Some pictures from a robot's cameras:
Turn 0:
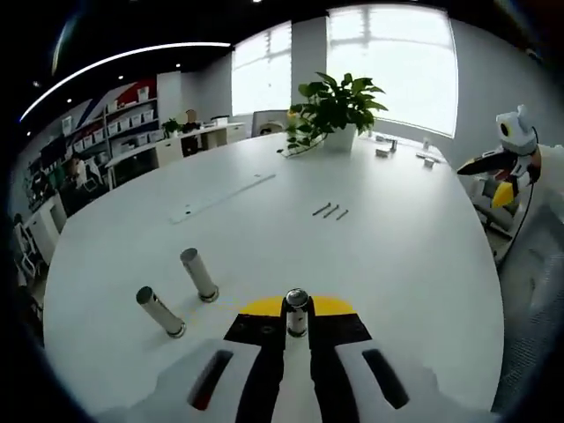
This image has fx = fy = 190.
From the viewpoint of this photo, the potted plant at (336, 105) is 64cm away.
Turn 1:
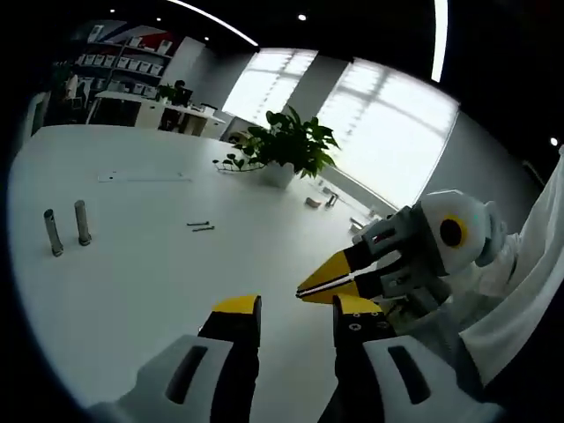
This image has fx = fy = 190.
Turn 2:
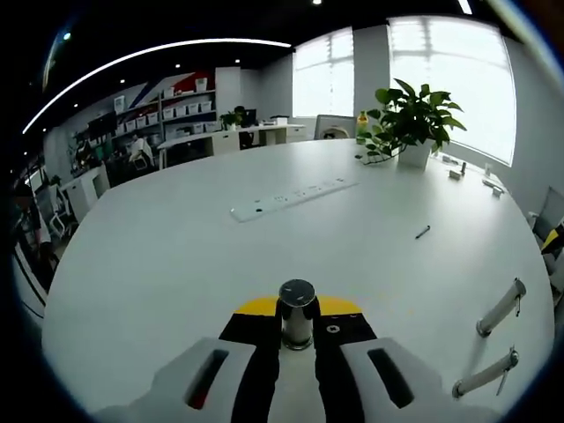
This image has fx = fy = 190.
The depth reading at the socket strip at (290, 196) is 35cm.
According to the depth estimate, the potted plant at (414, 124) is 51cm from the camera.
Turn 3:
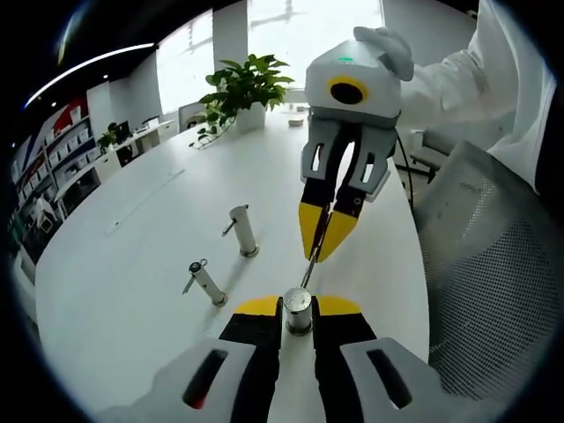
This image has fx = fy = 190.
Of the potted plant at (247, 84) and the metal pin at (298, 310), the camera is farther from the potted plant.
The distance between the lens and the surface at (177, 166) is 49cm.
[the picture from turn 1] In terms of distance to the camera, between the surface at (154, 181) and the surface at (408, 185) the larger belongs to the surface at (408, 185).
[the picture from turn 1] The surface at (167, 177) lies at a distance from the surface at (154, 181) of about 6cm.
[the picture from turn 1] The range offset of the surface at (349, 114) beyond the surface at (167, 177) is 182cm.
